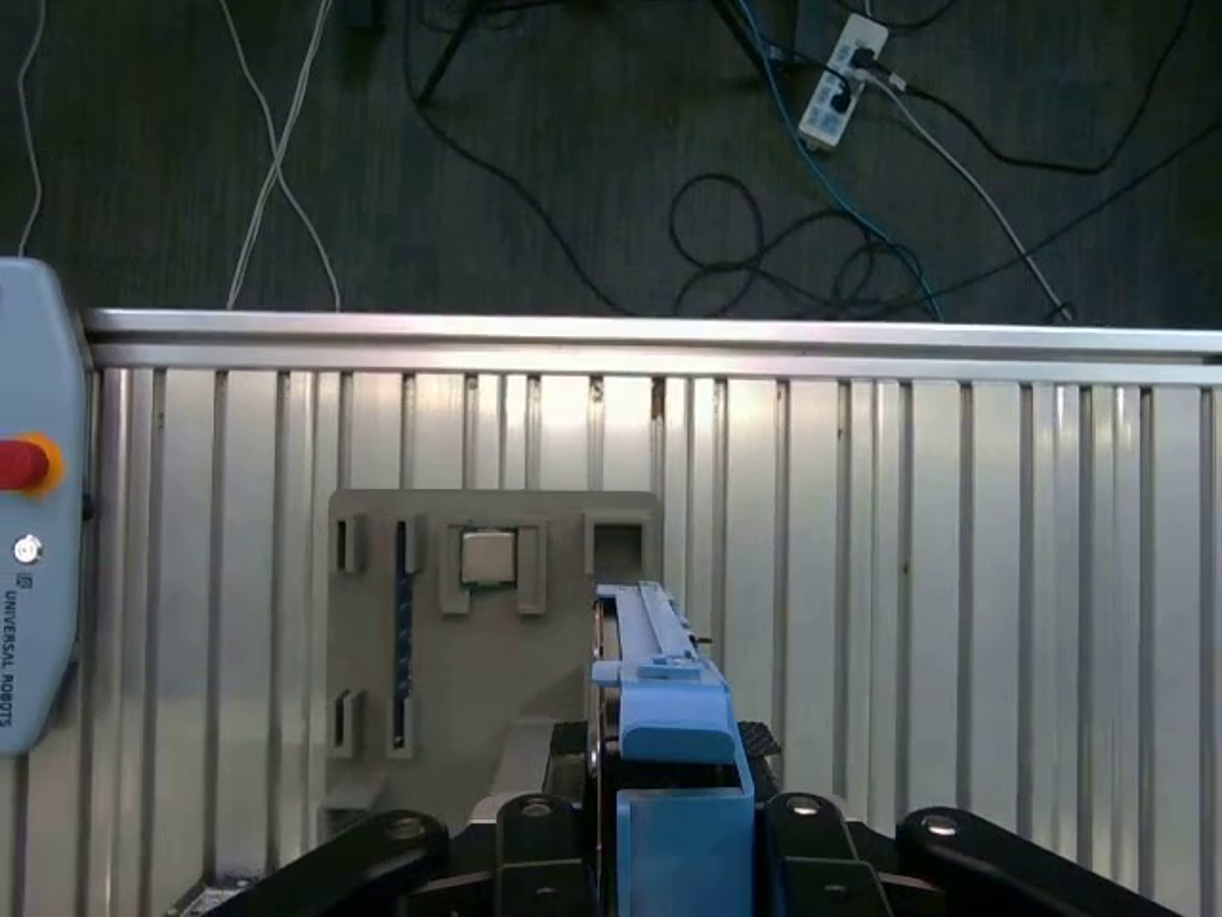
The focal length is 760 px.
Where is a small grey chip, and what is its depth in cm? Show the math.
Position in the image: (485, 560)
Endpoints: (488, 530), (488, 585)
Size in pixels = 585 − 530 = 55 px
Physical size ≈ 3.4 cm
Depth = focal length × physical size / size in pixels = 760 × 3.4 / 55 = 47.0 cm
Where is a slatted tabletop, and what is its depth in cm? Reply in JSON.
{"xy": [953, 575], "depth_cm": 48.8}
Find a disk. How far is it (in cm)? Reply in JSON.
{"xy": [657, 696], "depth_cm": 13.0}
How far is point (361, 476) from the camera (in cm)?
48.1
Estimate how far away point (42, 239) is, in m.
1.33
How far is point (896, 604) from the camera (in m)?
0.49
